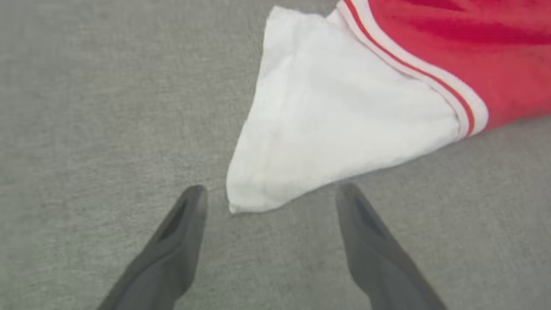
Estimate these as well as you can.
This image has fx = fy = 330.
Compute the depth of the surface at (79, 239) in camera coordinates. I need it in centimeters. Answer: Approximately 13.9 centimeters
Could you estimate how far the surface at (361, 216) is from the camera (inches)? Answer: Approximately 3.4 inches
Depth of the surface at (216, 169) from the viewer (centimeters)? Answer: Approximately 15.6 centimeters
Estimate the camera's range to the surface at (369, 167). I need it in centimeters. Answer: Approximately 16.2 centimeters
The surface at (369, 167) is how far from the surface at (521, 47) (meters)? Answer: Approximately 0.126 meters
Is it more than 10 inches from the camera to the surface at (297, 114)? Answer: No
